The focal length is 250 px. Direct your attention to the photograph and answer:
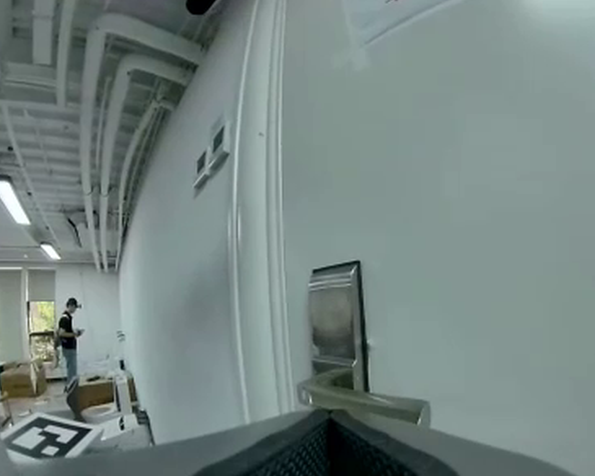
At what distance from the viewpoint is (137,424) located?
4.799 ft

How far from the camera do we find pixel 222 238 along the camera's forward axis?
523 mm

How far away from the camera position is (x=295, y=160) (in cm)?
36.3

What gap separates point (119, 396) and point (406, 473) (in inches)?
124.37

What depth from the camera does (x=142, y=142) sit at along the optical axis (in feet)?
5.99

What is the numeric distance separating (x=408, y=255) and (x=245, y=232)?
10.55 inches

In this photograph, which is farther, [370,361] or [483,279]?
[370,361]

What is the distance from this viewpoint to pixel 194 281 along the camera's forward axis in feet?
2.13

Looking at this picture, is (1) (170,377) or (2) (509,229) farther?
(1) (170,377)

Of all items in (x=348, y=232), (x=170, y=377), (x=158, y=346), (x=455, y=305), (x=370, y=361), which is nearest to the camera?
(x=455, y=305)

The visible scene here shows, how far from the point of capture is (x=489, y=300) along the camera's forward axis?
14.7 centimetres

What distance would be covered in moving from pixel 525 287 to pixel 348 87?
0.996ft

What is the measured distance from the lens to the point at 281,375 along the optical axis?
314 mm

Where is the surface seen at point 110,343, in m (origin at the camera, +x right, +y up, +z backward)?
(-3.742, -1.833, -4.021)

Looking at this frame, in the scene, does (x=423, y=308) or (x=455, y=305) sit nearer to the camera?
(x=455, y=305)

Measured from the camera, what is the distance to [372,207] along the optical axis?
9.75 inches

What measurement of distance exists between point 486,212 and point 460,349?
11.2 centimetres

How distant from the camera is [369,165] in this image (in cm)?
25.9

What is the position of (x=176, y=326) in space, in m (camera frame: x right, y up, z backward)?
(-0.427, -0.290, -0.790)

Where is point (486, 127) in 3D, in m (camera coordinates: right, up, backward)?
(0.151, 0.100, -0.169)

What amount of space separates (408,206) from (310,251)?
0.442 ft

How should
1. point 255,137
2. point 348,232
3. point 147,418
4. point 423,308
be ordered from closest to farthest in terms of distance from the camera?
point 423,308
point 348,232
point 255,137
point 147,418

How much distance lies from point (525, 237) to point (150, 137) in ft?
7.39
